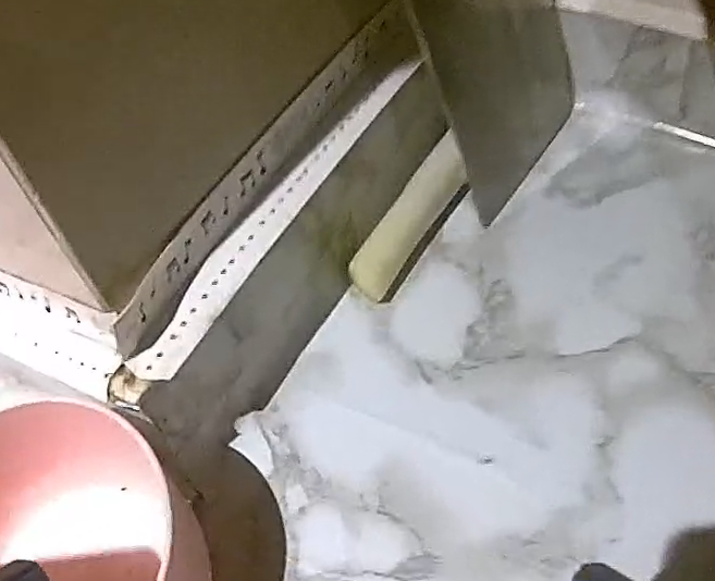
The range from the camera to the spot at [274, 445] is 29.8 centimeters.
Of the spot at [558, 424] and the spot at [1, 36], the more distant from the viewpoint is the spot at [558, 424].
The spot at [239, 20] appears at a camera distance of 26.1 centimeters.
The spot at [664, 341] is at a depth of 29.6 centimeters.
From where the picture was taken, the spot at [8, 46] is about 18.7 centimeters away.
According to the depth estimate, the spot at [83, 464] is 27.6 centimeters from the camera.
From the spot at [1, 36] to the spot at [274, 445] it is 17.7 centimeters.
